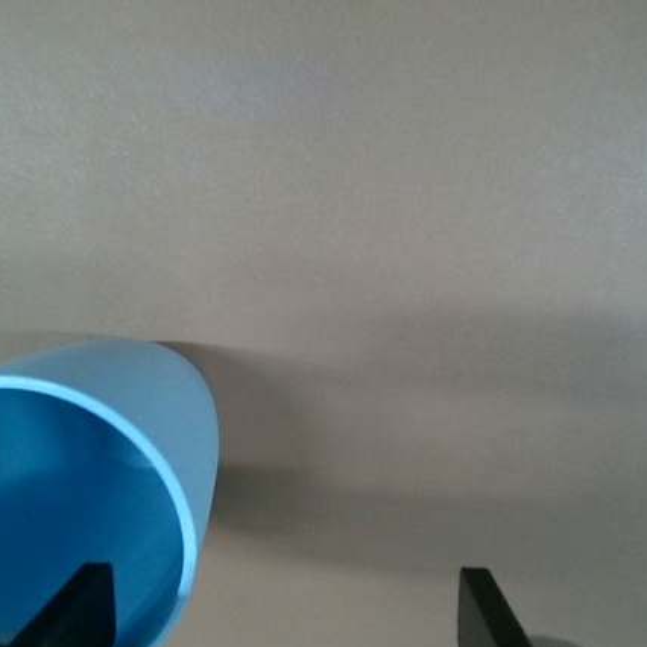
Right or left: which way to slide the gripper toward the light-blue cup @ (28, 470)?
left
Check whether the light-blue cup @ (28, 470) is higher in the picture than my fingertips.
yes
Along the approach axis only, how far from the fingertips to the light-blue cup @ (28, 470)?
0.033 metres
